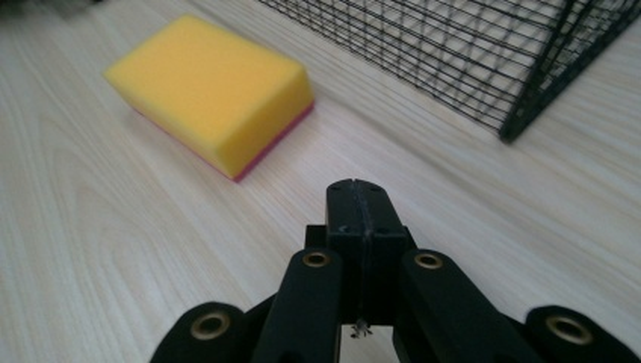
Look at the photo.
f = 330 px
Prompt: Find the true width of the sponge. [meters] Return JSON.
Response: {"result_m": 0.070}

